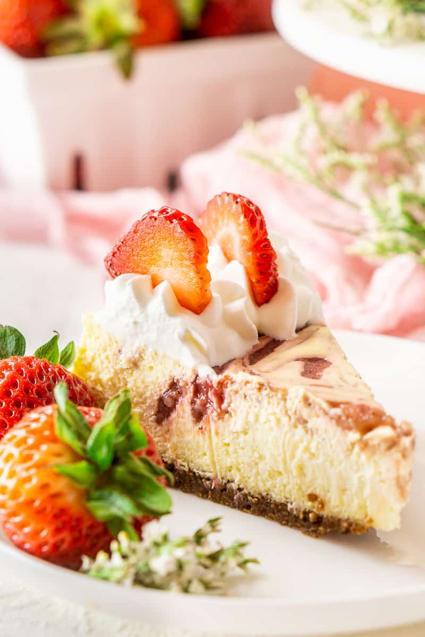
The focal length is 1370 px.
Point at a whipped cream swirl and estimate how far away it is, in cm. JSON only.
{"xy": [218, 318], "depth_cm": 39.9}
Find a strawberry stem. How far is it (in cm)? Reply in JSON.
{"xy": [111, 463], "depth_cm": 34.2}
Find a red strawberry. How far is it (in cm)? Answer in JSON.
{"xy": [243, 241], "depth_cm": 40.8}
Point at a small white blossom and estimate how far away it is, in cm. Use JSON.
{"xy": [169, 560], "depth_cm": 33.3}
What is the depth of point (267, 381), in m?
0.383
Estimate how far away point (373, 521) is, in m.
0.376
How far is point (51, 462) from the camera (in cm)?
34.2
